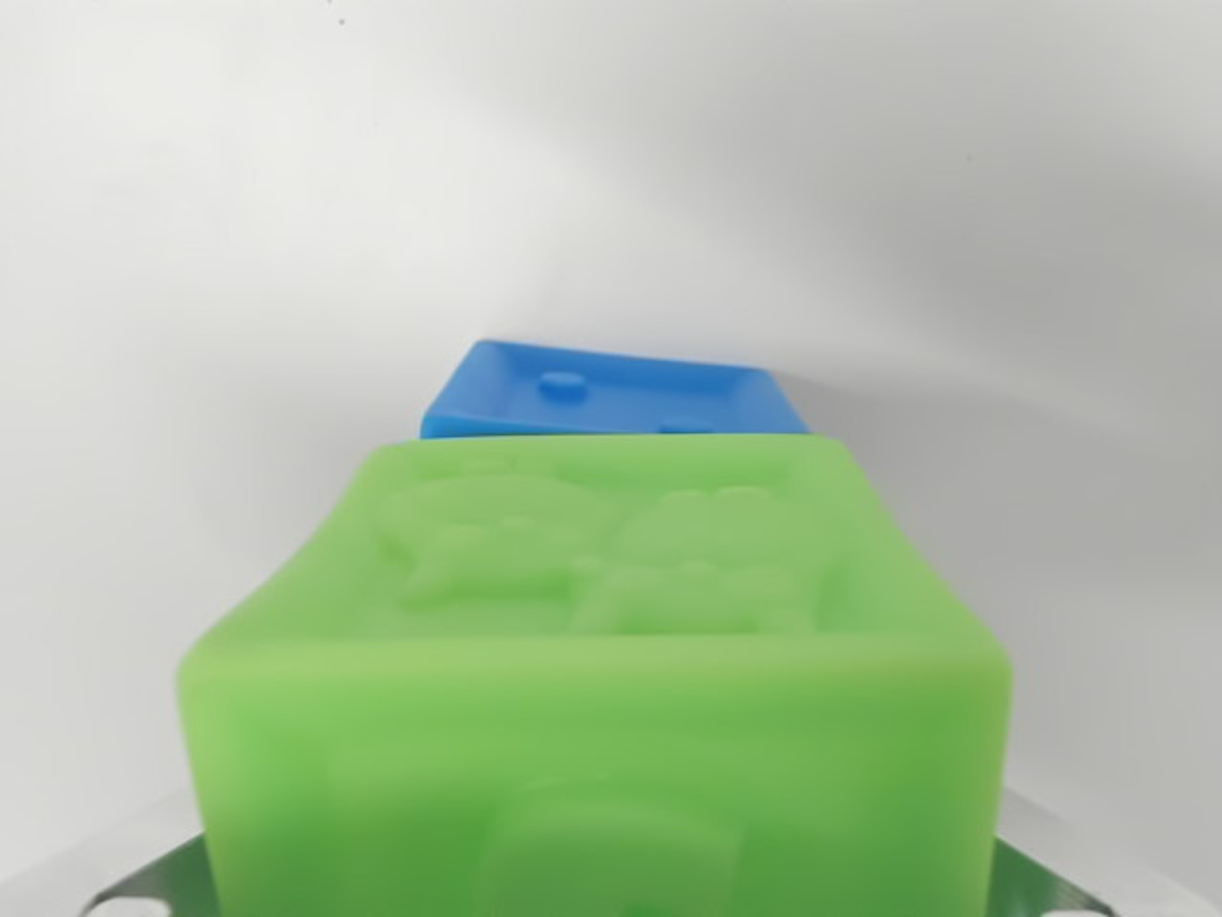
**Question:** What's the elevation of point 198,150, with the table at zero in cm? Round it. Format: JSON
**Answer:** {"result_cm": 0}

